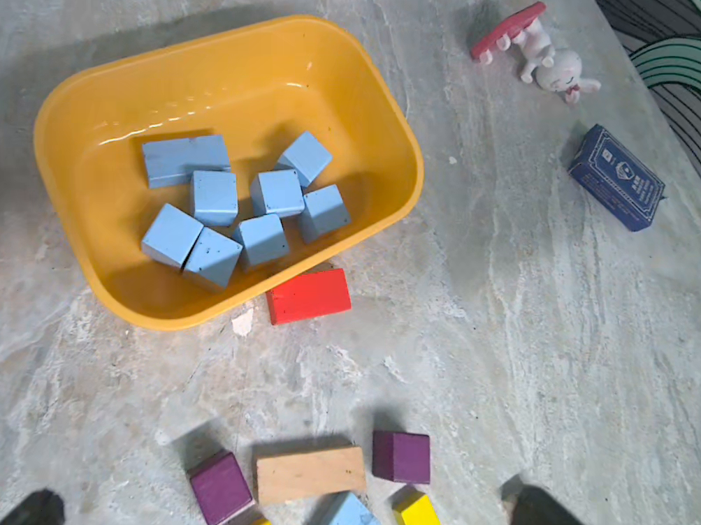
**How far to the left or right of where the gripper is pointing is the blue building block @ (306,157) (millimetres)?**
Right 15 mm.

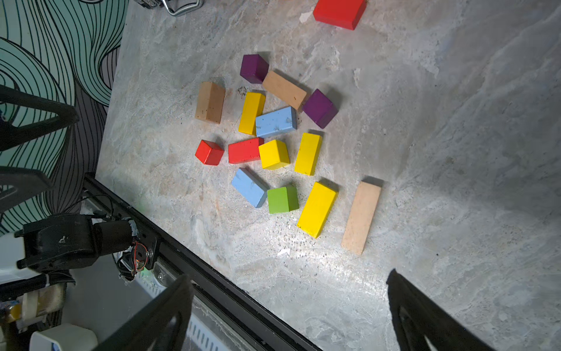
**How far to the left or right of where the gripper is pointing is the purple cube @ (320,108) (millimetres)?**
Right 41 mm.

